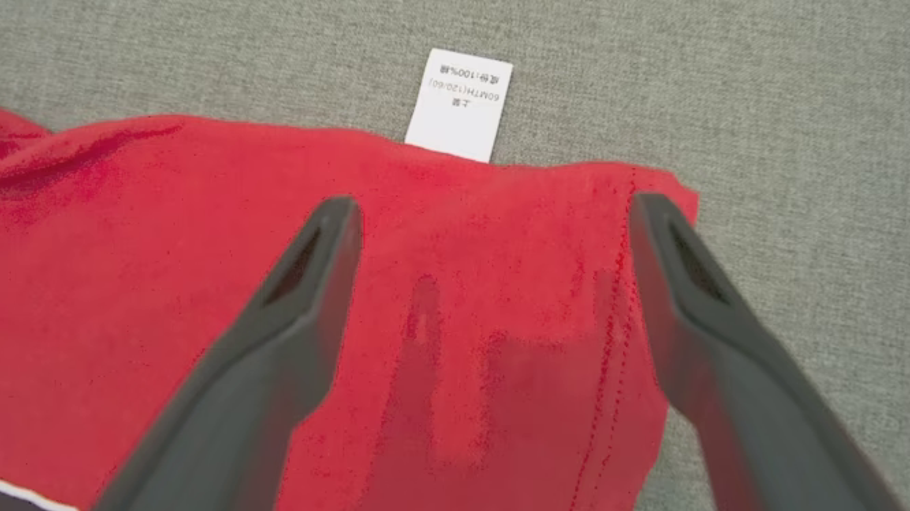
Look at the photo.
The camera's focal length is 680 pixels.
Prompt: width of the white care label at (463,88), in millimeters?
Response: 26 millimeters.

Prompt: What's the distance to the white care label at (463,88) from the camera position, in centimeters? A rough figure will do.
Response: 21 centimeters.

